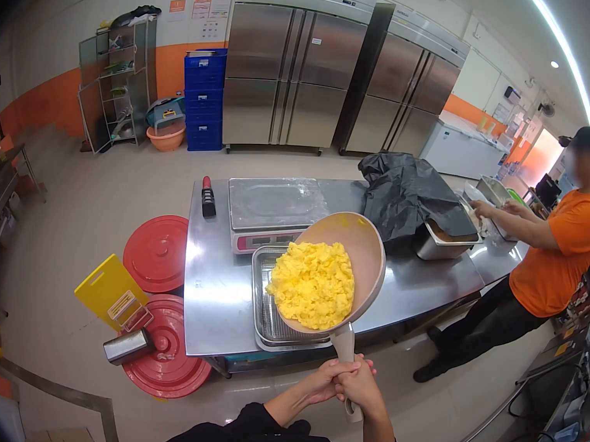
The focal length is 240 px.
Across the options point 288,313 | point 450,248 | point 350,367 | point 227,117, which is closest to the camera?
point 350,367

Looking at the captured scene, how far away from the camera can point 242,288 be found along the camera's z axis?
26.25 inches

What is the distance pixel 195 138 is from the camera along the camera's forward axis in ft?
7.882

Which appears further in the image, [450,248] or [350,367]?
[450,248]

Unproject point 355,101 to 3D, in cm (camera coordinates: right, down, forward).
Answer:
(61.5, -126.7, 225.0)

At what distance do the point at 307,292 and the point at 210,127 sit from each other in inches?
91.34

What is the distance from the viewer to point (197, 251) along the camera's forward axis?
2.374 feet

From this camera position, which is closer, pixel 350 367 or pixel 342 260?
pixel 350 367

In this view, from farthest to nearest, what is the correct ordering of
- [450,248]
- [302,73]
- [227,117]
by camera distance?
[227,117], [302,73], [450,248]

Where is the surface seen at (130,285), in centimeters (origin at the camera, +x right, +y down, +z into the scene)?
(-66.7, 25.3, 77.1)

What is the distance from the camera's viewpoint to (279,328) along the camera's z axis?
2.040 ft

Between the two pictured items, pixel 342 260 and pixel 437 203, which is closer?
pixel 342 260

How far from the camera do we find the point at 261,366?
1.129m

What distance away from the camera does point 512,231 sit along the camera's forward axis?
75.9 cm

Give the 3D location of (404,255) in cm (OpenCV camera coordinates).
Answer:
(43.4, 13.6, 88.0)

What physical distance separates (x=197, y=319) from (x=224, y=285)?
0.433 ft

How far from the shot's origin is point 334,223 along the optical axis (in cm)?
61.3

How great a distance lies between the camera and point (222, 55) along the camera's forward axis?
1803 mm

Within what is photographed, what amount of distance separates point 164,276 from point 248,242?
706 mm

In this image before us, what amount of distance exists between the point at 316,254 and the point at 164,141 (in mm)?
2532

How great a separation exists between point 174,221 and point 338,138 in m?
2.007

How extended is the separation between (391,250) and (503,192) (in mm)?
1385

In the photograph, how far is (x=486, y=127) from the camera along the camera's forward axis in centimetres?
344.6
